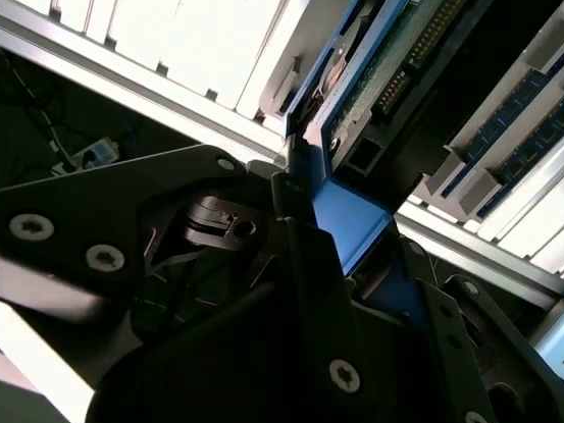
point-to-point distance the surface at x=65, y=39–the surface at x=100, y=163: 106.0 centimetres.
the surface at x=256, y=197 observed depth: 11.3 centimetres.
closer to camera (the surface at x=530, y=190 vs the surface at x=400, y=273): The surface at x=400, y=273.
